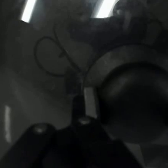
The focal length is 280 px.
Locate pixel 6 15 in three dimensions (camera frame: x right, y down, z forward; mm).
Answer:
(-55, -49, 199)

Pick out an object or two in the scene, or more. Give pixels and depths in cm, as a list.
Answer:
- lid (8, 62): 20.8 cm

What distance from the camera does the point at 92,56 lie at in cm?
20.5

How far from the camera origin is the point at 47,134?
114 mm

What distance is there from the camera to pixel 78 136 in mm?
117

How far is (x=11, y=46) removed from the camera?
206 mm

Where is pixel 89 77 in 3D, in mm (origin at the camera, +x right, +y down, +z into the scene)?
(3, -4, 171)

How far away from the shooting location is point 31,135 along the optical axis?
114 mm

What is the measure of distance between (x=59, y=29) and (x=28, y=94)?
5.5cm

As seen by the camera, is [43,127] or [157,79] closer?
[43,127]

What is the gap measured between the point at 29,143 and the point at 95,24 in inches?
4.59

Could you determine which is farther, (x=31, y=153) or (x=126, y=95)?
(x=126, y=95)

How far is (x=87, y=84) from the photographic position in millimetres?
171

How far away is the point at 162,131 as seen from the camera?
15.8 centimetres

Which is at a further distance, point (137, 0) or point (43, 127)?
point (137, 0)

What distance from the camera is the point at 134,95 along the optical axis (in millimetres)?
153

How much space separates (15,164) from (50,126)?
2.6cm

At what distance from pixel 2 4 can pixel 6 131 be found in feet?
0.308
